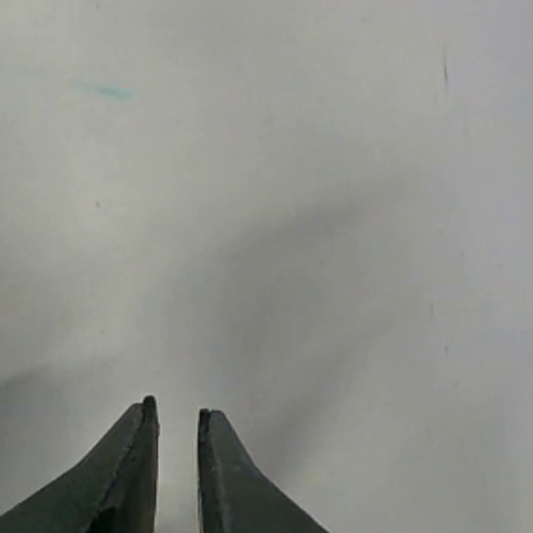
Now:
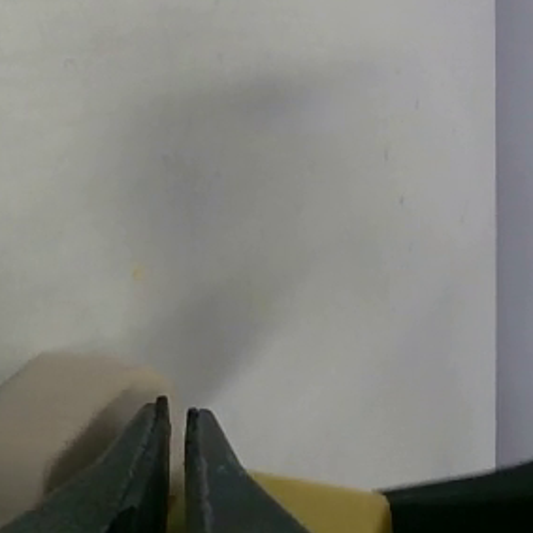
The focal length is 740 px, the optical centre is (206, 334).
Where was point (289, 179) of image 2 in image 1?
[341, 361]
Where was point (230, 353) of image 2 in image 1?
hidden
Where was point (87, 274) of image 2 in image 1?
[168, 486]
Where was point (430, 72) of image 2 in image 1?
[477, 223]
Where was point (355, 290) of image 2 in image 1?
[402, 441]
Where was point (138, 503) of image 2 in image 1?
on the gripper
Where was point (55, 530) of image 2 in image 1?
on the gripper
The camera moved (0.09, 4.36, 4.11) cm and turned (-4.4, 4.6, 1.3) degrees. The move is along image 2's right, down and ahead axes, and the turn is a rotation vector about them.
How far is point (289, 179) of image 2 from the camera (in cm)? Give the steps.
Same point in image 1: (341, 361)
Lens distortion: small
With the camera's turn undone = (341, 361) rotated by (4.4, -4.6, -1.3) degrees = (280, 302)
Shift in y = 302 - 179 = 123 px
Pixels from centre = 302 - 334 = -32 px
Depth = (focal length · move down - pixels from centre · move ahead) / shift = (740 · 4.36 - (-32) · 4.11) / 123 = (3226.4 - (-131.52)) / 123 = 3357.92 / 123 = 27.3 cm
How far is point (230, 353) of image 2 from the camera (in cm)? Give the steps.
Same point in image 1: hidden, so can't triangulate
Estimated depth ≈ 24.6 cm
